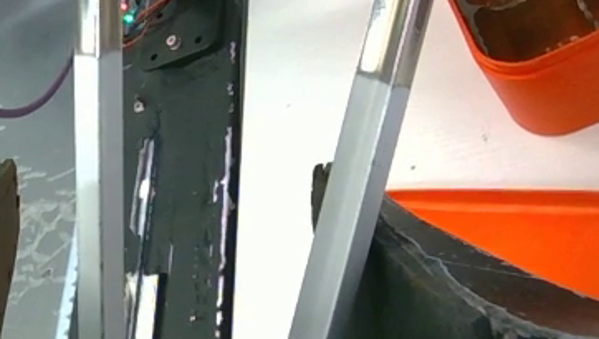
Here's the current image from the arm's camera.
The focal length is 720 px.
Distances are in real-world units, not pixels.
| dist point x=535, y=205 to point x=199, y=106 | 22.5 cm. |
| dist point x=488, y=71 to point x=505, y=329 | 26.2 cm. |
| dist point x=358, y=20 to point x=366, y=324 | 35.2 cm. |
| point x=358, y=20 z distance from camera | 44.6 cm. |
